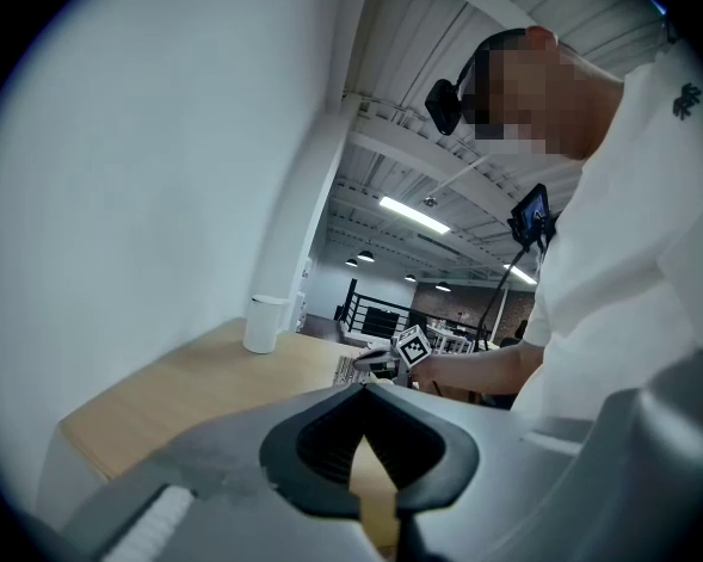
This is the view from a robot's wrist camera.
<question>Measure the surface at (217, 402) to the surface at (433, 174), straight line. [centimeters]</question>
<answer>Around 252.3 centimeters.</answer>
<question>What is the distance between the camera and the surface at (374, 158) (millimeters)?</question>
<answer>The surface at (374, 158) sits about 2288 millimeters away.</answer>
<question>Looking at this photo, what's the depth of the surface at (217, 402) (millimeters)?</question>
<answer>345 millimeters or so.</answer>
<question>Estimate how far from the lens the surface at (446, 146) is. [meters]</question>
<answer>1.716 meters from the camera.</answer>
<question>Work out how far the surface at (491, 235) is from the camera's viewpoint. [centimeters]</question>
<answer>Maybe 298.2 centimeters.</answer>
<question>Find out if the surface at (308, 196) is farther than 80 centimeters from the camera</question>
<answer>Yes</answer>
